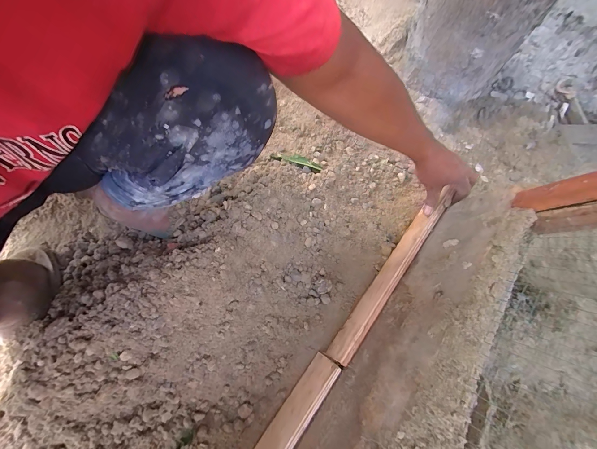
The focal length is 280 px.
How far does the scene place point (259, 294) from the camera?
0.488 meters

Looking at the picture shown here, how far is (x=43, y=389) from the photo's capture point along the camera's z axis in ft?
1.269

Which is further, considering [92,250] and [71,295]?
[92,250]

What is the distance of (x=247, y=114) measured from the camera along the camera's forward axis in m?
0.229

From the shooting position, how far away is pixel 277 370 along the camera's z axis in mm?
498

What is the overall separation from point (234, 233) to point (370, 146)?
1.369 feet

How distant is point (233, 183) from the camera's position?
1.976 feet

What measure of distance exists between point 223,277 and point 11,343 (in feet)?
1.182

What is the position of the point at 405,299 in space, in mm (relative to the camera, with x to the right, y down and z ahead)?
(168, 118, 435)

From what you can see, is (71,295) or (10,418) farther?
(71,295)

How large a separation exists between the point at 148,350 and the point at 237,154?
1.192 ft

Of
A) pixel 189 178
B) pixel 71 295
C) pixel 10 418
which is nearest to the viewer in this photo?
pixel 189 178

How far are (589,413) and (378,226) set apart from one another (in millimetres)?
409

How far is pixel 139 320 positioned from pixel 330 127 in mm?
574

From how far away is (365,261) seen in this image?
0.589 metres

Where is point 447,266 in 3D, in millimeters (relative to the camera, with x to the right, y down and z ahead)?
(220, 62, 412)

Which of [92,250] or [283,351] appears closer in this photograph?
[283,351]

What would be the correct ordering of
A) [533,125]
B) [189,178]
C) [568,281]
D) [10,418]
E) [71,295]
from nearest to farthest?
[189,178], [10,418], [71,295], [568,281], [533,125]

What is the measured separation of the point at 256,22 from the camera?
7.54 inches

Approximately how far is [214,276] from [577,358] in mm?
565

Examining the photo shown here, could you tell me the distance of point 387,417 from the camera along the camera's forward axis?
0.311 metres

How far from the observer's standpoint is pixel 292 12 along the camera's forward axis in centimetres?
19.6

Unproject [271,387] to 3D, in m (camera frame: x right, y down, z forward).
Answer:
(-0.047, 0.288, 0.492)
